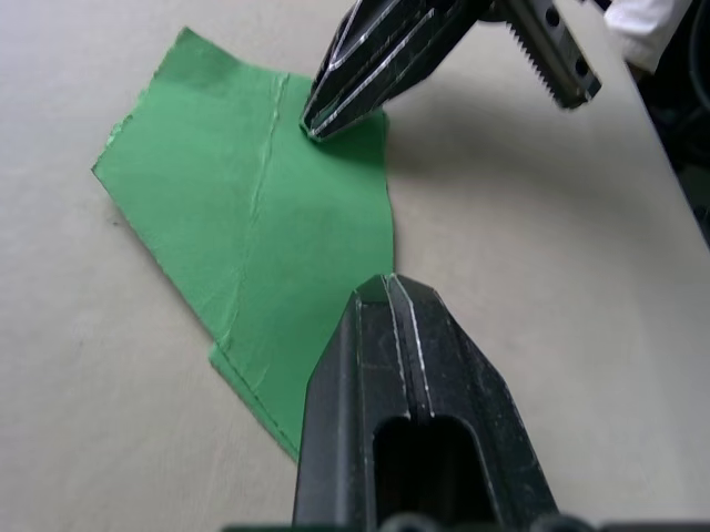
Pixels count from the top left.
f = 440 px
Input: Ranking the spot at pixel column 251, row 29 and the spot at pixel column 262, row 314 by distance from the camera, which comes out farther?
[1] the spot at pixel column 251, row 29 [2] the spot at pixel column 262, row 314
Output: [1]
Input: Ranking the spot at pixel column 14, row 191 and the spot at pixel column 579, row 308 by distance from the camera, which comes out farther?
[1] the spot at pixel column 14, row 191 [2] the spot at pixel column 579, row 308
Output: [2]
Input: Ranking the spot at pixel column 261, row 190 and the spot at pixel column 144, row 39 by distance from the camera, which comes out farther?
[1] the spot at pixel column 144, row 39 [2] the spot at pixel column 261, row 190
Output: [1]
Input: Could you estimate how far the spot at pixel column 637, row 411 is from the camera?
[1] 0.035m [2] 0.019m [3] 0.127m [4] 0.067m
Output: [3]
